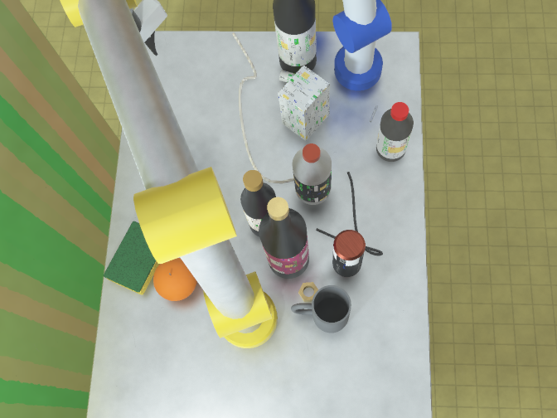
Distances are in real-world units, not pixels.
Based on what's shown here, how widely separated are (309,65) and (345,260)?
0.44 metres

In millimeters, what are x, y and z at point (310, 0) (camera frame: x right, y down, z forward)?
(56, -365, 1153)

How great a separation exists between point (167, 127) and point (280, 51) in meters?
0.59

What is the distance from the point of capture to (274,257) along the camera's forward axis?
1.07m

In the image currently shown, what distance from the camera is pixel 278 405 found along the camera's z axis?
113.9cm

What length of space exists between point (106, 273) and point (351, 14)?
0.63 m

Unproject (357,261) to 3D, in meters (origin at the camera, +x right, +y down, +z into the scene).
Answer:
(0.133, 0.088, 1.101)

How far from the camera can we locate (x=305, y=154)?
43.07 inches

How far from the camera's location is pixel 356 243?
108.2 cm

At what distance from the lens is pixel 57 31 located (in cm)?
217.6

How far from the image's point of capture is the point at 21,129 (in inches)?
53.05

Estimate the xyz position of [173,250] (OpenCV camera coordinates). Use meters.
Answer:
(-0.109, 0.044, 0.692)

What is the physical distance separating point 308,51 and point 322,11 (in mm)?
943

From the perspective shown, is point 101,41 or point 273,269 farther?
point 273,269

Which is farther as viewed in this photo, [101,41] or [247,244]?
[247,244]

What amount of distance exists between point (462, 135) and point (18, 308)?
4.309 feet

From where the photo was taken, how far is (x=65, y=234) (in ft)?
5.17

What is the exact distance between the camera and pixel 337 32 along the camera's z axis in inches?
47.19

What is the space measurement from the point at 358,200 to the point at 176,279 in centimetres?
36.8

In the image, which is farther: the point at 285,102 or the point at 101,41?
the point at 285,102

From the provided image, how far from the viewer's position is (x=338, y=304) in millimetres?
1183
